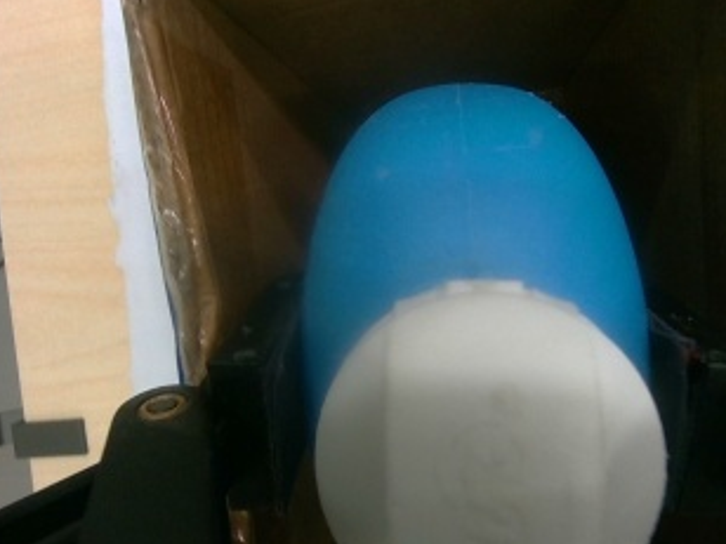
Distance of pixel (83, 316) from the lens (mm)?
301 millimetres
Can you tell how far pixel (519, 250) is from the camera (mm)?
69 millimetres
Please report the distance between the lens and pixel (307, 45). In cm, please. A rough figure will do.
11 centimetres
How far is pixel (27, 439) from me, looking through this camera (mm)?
312 millimetres
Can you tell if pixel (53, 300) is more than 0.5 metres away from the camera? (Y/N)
N
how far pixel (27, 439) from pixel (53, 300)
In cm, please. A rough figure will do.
8 centimetres
